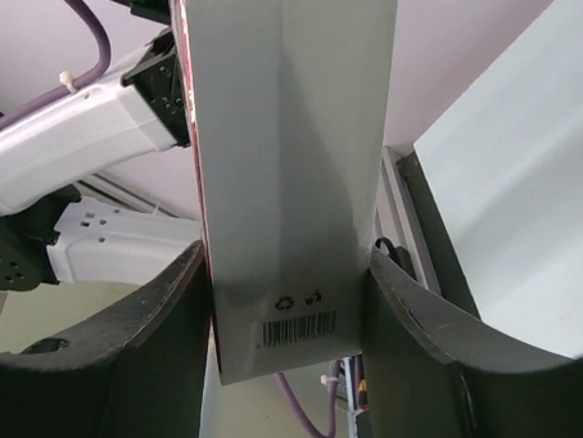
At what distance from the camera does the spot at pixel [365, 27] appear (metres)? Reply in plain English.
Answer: It's about 0.096 m away.
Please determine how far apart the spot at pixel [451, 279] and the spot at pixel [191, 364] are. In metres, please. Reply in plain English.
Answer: I'd say 0.406 m.
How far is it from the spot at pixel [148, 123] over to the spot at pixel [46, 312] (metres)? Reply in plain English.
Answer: It comes to 0.575 m.
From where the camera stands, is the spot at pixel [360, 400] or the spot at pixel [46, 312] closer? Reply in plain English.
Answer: That's the spot at pixel [360, 400].
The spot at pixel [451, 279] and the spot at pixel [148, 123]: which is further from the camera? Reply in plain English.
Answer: The spot at pixel [451, 279], I'd say.
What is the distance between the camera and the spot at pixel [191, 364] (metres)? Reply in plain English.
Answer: Roughly 0.113 m from the viewpoint.
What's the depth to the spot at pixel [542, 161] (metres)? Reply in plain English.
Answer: 0.449 m from the camera.
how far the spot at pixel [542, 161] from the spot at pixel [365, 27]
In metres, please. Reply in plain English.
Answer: Just about 0.412 m.
